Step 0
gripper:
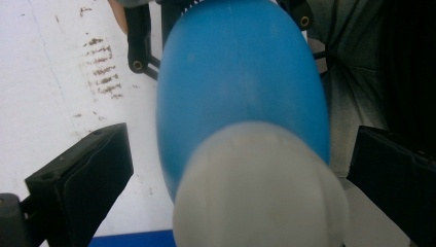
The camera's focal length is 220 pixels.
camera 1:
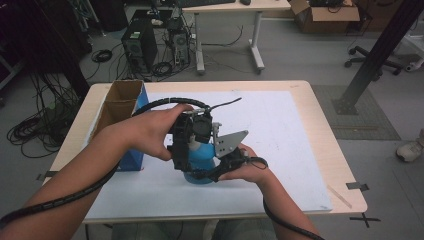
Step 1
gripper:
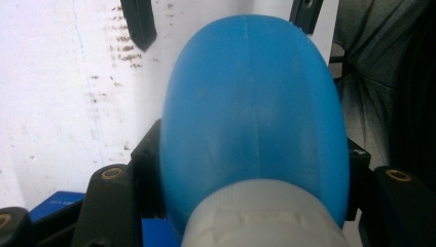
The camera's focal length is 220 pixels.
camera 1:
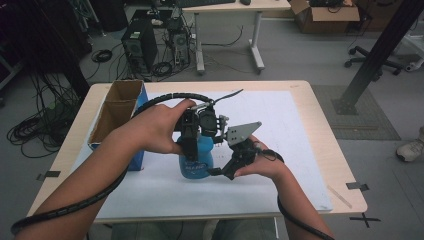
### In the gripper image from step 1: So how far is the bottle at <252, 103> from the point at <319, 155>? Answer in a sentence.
The point at <319, 155> lies at a distance from the bottle at <252, 103> of about 2.4 cm.

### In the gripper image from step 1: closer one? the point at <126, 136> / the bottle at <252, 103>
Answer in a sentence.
Of the point at <126, 136> and the bottle at <252, 103>, the shallower in depth is the bottle at <252, 103>.

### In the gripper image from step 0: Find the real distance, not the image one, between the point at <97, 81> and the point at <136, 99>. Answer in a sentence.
A straight line from the point at <97, 81> to the point at <136, 99> would be 5.1 cm long.

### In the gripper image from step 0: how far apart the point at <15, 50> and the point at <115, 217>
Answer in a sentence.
The real-world distance between the point at <15, 50> and the point at <115, 217> is approximately 24.6 cm.

